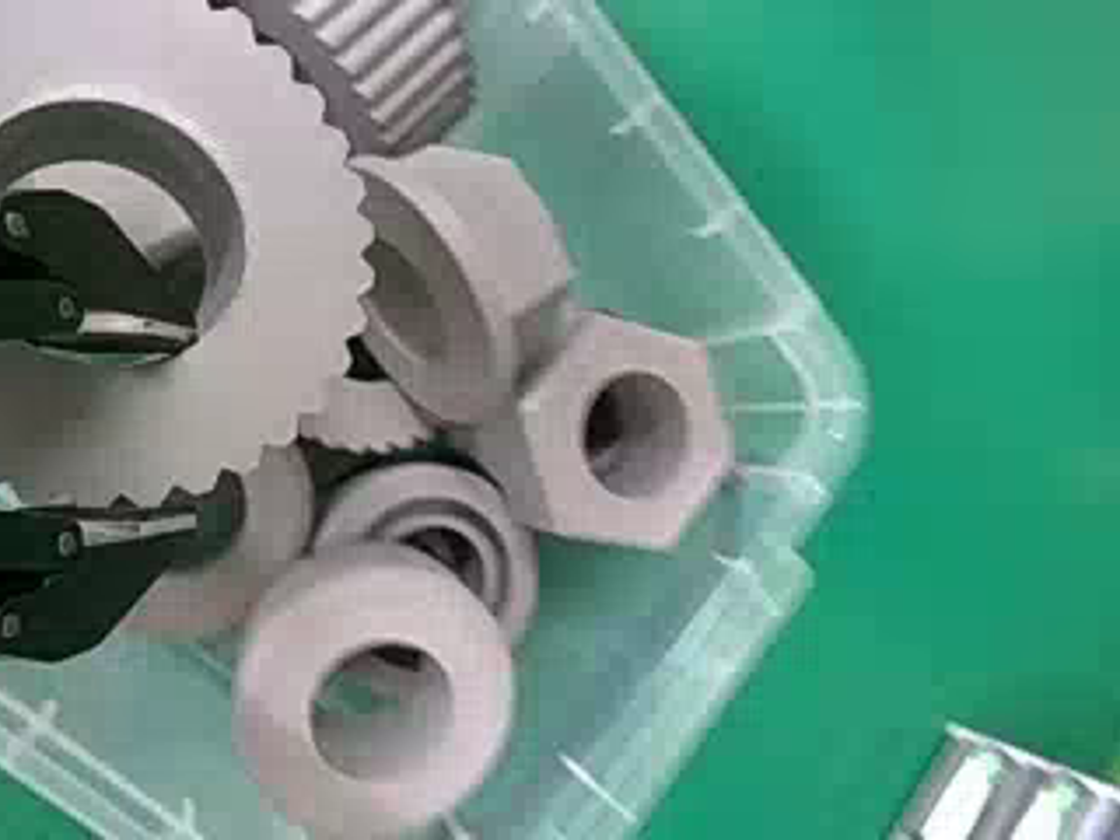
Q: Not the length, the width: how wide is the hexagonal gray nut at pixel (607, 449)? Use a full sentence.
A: The hexagonal gray nut at pixel (607, 449) is roughly 10.0 cm across.
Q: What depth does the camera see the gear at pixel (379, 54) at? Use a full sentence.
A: The distance from the camera to the gear at pixel (379, 54) is 26.4 cm.
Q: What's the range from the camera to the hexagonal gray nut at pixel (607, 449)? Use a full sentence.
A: The camera's distance to the hexagonal gray nut at pixel (607, 449) comes out to 35.5 cm.
